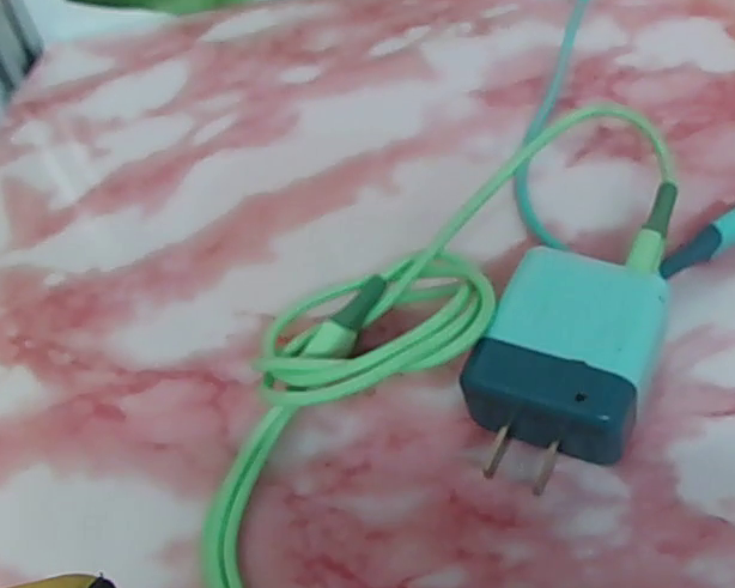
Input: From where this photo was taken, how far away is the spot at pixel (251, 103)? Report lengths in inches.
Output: 13.0 inches
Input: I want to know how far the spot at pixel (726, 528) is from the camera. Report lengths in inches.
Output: 6.8 inches
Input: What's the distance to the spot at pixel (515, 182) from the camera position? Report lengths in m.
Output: 0.262 metres
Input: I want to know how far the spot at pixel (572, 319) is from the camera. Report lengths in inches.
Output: 7.5 inches
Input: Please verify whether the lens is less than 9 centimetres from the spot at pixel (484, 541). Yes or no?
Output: no
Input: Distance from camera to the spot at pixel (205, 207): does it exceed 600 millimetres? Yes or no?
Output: no
